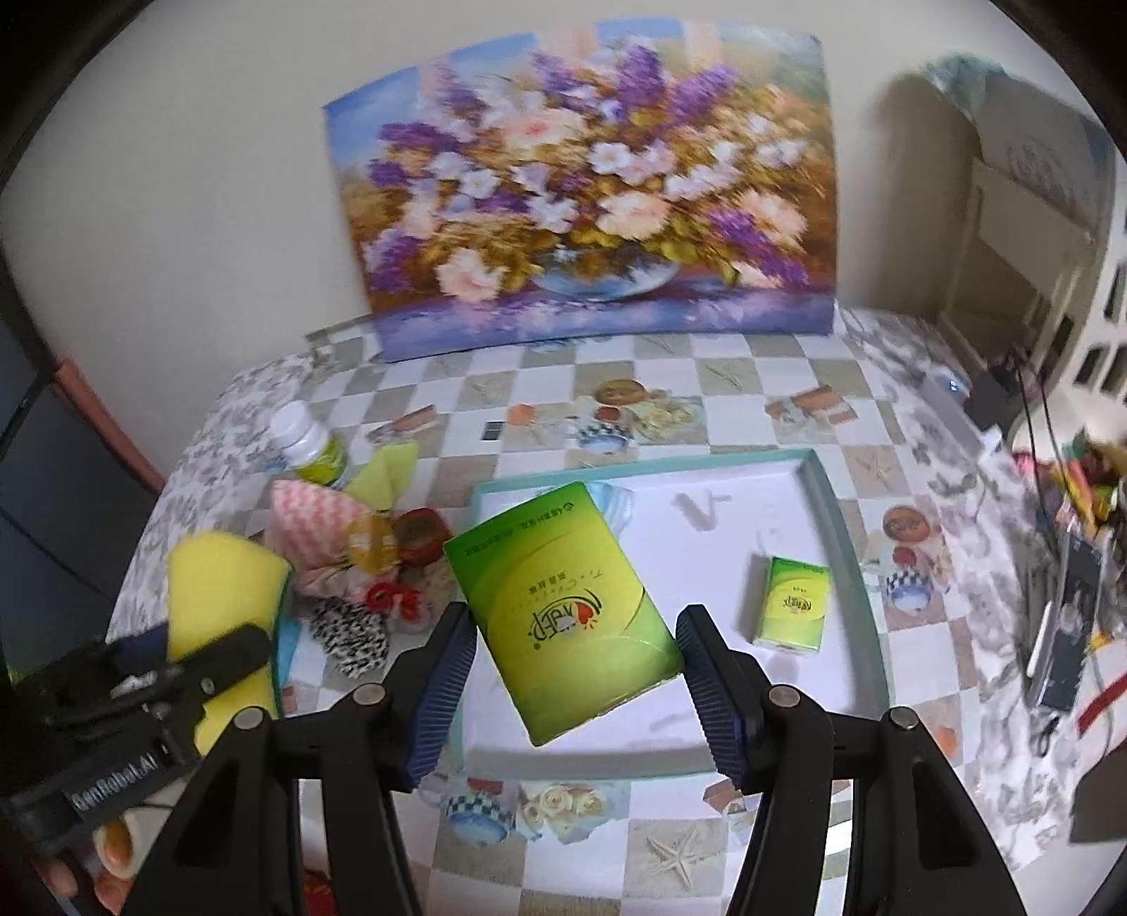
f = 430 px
Query: Drawing a vertical divider line midway between the large green tissue pack at 564,607 and the small green tissue pack at 793,599, which side of it is the small green tissue pack at 793,599 on, left or right?
Result: right
Query: Would cropping away the left half of the photo leave the small green tissue pack at 793,599 in it?
Result: yes
Query: With only the camera's flash as light, would the small green tissue pack at 793,599 receive more flash light than the large green tissue pack at 564,607?
Result: no
Query: Would a camera move just long enough to touch the large green tissue pack at 564,607 be too short to touch the small green tissue pack at 793,599?
Result: yes
